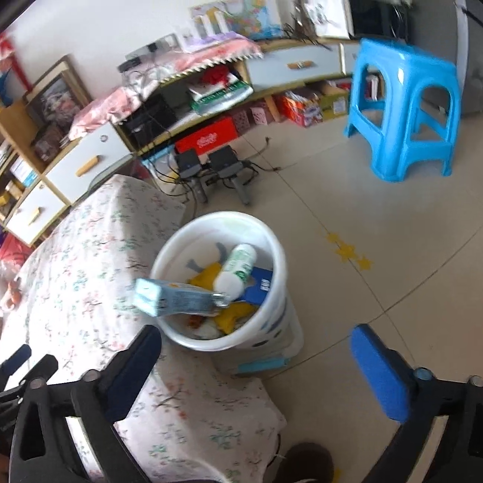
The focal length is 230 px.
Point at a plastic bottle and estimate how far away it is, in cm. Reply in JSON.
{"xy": [236, 270], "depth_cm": 30.7}
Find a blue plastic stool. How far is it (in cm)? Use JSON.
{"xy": [396, 145], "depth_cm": 55.3}
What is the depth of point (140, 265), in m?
0.314
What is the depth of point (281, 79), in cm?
73.2
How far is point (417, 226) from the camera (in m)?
0.561
